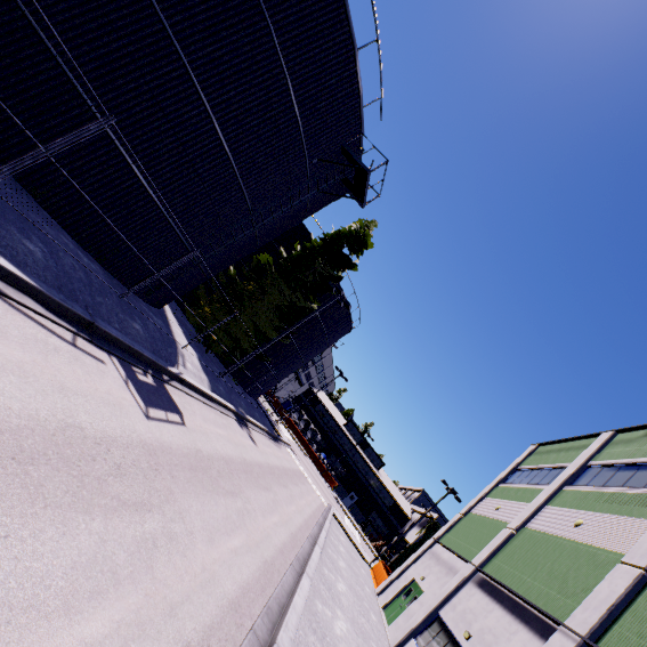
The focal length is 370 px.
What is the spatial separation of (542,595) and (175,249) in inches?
721

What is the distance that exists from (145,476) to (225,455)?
6.12m

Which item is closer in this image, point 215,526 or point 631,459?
point 215,526

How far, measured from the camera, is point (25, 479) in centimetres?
402

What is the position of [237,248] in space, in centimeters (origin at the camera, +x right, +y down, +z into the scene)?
(-417, -364, 1827)

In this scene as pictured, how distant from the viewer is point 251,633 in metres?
5.86

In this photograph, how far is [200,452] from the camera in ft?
33.1

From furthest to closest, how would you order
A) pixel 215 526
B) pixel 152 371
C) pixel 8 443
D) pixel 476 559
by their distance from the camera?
pixel 476 559 → pixel 152 371 → pixel 215 526 → pixel 8 443

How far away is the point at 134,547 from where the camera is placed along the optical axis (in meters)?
4.85

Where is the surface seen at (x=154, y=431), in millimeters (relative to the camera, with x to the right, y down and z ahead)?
(-3721, 2416, 8146)

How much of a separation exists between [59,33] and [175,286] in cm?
941

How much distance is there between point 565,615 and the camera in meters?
9.96

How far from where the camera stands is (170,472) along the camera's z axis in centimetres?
745

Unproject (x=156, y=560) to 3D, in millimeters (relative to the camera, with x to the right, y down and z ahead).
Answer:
(-2326, 3332, 5082)

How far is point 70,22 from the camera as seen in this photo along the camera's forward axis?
10483mm

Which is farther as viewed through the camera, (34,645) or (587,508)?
(587,508)

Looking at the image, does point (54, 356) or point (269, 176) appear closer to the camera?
point (54, 356)

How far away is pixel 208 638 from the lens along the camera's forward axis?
4918 mm

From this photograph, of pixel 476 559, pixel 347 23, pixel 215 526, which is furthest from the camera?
pixel 476 559

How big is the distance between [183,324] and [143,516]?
2006 cm

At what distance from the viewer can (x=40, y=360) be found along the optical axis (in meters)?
5.94

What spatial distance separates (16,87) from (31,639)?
511 inches

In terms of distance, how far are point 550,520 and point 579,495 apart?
1.69 metres
